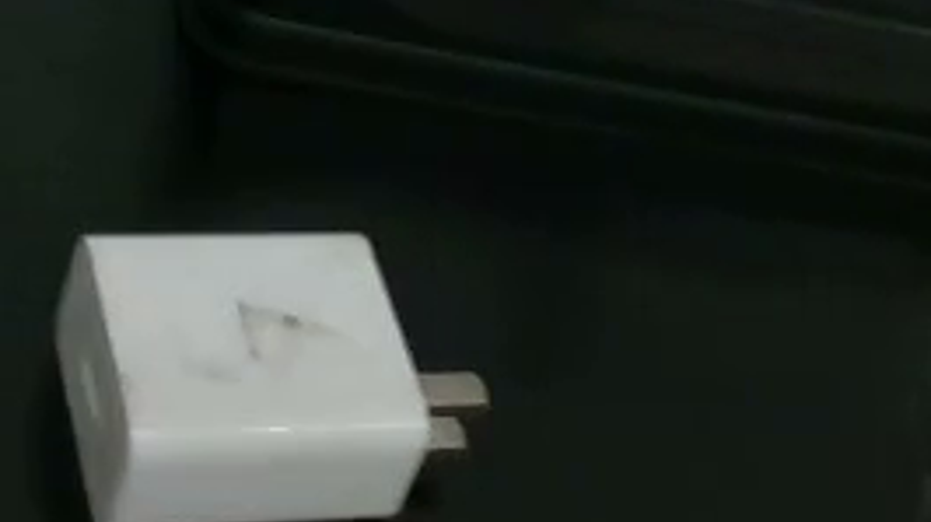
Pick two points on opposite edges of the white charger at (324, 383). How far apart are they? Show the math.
Actual size: about 7.9 cm
Opposite edges: (64, 383), (481, 383)
Apparent size = 481 - 64 = 417 px
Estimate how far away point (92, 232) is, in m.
0.41
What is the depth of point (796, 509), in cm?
41.1
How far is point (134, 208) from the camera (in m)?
0.42
